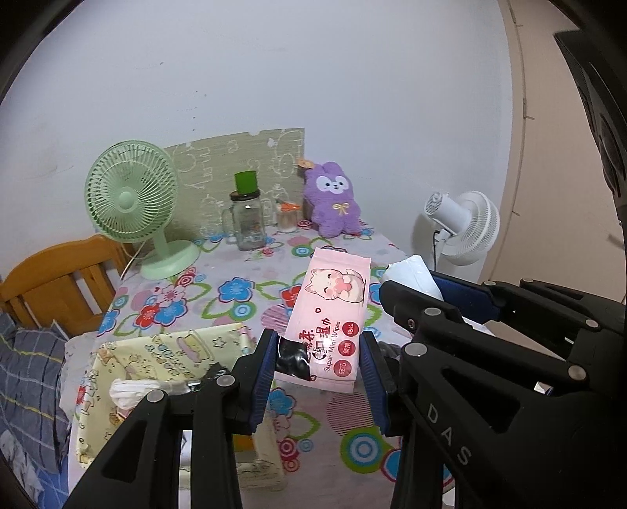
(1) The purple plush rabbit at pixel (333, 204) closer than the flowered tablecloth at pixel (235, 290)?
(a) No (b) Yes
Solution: a
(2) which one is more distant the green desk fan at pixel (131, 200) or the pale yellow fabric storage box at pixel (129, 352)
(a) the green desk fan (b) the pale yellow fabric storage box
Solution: a
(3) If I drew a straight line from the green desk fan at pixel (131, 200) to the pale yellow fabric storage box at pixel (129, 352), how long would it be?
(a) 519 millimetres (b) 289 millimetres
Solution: b
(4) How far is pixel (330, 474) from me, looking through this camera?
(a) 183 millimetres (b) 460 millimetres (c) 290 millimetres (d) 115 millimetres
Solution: a
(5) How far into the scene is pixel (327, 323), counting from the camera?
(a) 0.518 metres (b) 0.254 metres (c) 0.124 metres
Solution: c
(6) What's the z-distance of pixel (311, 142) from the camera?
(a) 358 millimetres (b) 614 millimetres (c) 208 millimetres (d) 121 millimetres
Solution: b
